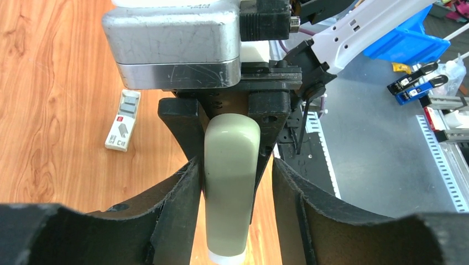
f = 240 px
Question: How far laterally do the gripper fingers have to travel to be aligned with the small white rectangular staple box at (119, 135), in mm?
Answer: Roughly 183 mm to the left for the small white rectangular staple box at (119, 135).

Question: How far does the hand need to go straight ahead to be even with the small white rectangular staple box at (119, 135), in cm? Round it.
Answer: 15 cm from the fingertips.

